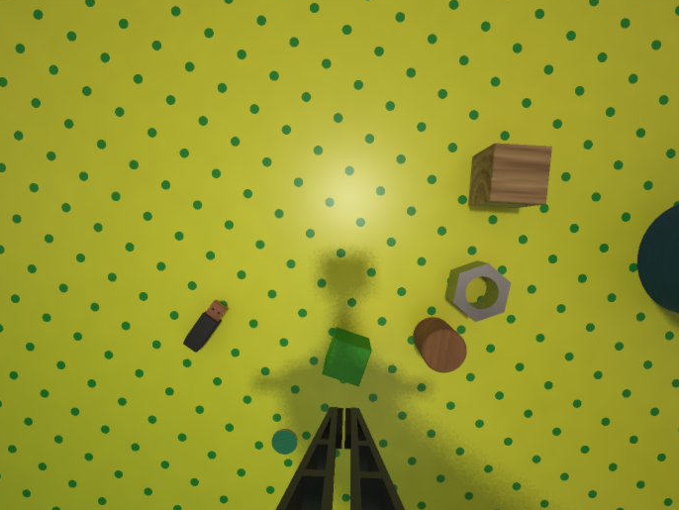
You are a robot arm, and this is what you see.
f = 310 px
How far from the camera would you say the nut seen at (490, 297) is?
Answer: Approximately 23.5cm.
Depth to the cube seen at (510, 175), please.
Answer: Looks like 20.2cm.
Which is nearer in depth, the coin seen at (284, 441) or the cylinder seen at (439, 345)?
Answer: Going with the cylinder.
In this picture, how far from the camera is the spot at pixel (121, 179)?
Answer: About 24.7cm from the camera.
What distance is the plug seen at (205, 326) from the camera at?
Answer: I'd estimate 24.5cm.
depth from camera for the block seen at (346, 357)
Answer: Roughly 22.4cm from the viewpoint.
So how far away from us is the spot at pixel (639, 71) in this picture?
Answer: Roughly 22.9cm.
